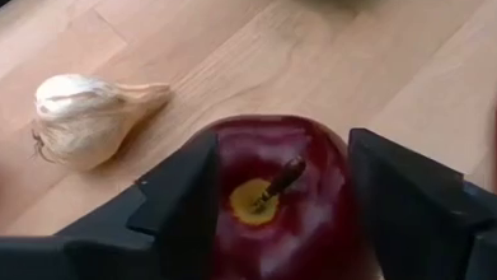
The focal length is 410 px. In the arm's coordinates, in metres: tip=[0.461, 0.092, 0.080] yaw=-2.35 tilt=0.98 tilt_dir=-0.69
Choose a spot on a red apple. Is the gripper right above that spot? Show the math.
Red apple: at (292, 260)
Spot straight below the gripper: (282, 160)
Gap right in the picture ≈ 0.001 m
Gap up in the picture ≈ -0.026 m
Picture right, in the arm's axes = (cos(yaw), sin(yaw)) = (cos(-2.35), sin(-2.35)) = (-0.703, -0.711)
Picture up, in the arm's axes = (-sin(yaw), cos(yaw)) = (0.711, -0.703)
Move = gap right × picture right + gap up × picture up = 0.001 × (-0.703, -0.711) + (-0.026) × (0.711, -0.703) = (-0.019, 0.018) m
Target = tip + move = (0.461, 0.092) + (-0.019, 0.018) = (0.442, 0.110) m
Length of the move = √((-0.019)² + 0.018²) = 0.026 m
Lined up (within 0.02 m)? 0.026 ≥ 0.02, so no
